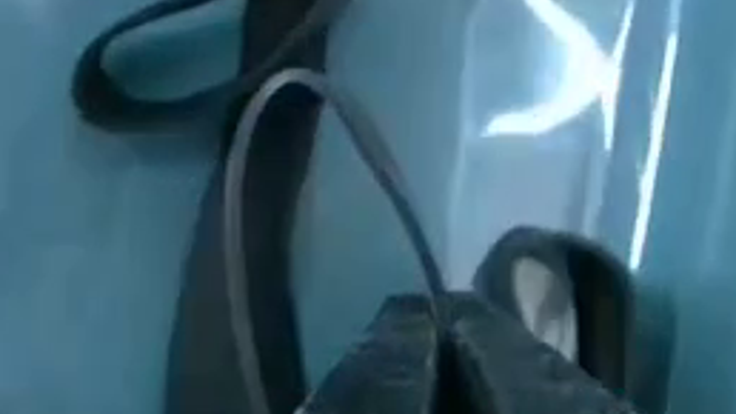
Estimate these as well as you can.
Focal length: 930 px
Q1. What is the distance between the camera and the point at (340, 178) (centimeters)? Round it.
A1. about 17 centimeters

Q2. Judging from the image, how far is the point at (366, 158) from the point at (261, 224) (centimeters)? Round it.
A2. about 2 centimeters

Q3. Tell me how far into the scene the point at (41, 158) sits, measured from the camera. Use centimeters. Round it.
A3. about 17 centimeters

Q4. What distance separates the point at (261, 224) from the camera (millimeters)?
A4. about 163 millimeters

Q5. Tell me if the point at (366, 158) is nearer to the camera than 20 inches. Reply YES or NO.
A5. YES

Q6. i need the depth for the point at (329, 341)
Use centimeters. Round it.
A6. about 17 centimeters

